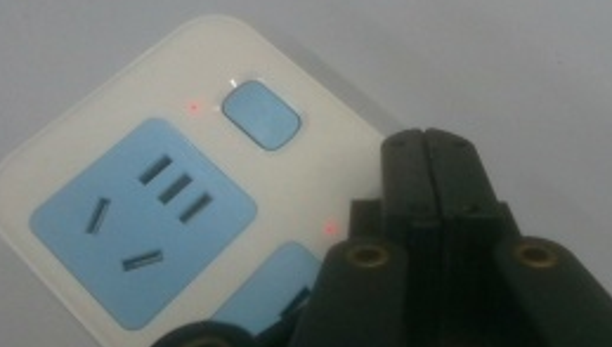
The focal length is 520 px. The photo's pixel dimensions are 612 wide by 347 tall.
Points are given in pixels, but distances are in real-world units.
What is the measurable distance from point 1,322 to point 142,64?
71 mm

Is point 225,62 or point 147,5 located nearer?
point 225,62

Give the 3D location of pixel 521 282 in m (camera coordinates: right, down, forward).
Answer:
(0.027, 0.014, 0.063)

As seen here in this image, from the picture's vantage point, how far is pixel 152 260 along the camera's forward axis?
0.362 feet

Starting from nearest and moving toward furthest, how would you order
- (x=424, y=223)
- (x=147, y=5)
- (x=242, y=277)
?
(x=424, y=223) → (x=242, y=277) → (x=147, y=5)

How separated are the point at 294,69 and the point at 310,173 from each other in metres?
0.03

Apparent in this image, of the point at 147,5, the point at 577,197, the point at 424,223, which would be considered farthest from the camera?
the point at 147,5

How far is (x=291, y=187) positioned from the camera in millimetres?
115

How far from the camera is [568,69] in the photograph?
15.8cm

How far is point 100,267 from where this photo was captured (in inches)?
4.34

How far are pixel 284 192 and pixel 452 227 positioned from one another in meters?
0.05

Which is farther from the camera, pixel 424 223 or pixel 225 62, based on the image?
pixel 225 62

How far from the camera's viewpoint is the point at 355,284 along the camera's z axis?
66 mm

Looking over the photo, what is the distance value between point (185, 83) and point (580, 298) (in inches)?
3.80

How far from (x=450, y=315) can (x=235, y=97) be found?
0.233 feet

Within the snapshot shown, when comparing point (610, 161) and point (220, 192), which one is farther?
point (610, 161)

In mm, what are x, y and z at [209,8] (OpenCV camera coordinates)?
(-31, -53, 167)

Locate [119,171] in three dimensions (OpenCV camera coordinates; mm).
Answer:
(-40, -1, 117)

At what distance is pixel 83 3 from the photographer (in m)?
0.17

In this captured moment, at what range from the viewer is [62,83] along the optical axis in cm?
15.8

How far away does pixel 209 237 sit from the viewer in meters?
0.11

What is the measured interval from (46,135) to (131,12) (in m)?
0.06

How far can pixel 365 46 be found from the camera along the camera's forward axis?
162 millimetres
